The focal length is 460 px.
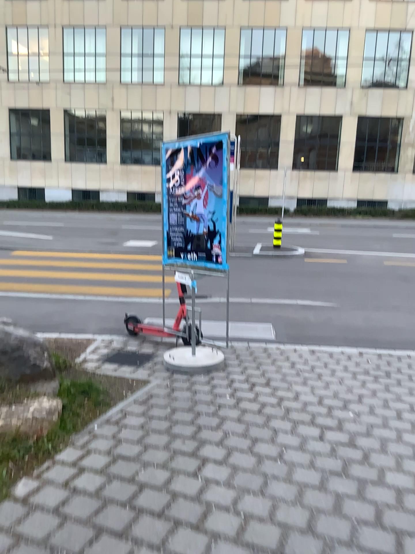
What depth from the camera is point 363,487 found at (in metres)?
2.59

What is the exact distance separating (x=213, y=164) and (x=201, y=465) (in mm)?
2634

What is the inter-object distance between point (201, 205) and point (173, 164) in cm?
58

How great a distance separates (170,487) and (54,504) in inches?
23.7

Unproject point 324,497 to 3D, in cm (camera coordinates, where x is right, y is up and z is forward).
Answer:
(63, -121, 247)

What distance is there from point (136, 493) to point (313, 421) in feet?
4.90

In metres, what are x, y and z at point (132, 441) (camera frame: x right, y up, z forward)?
(-0.49, -1.11, 2.99)

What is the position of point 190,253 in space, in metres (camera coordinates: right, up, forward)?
(-0.17, 0.18, 4.65)

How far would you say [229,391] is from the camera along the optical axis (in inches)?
153

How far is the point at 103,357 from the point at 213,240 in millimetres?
1582

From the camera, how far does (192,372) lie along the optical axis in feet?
14.2

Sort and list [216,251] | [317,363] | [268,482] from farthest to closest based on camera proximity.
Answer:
1. [317,363]
2. [216,251]
3. [268,482]

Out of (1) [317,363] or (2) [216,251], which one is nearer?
(2) [216,251]

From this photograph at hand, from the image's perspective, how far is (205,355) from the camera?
471cm

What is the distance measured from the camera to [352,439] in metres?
3.13

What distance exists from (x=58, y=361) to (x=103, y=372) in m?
0.58

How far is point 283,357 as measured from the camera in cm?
496

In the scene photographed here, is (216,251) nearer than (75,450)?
No

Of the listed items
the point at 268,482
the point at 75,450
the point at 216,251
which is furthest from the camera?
the point at 216,251

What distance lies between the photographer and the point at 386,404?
3.71 meters

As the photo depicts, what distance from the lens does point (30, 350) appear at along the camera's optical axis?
11.9 ft

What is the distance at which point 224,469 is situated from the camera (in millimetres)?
2688

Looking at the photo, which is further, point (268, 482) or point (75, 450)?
point (75, 450)
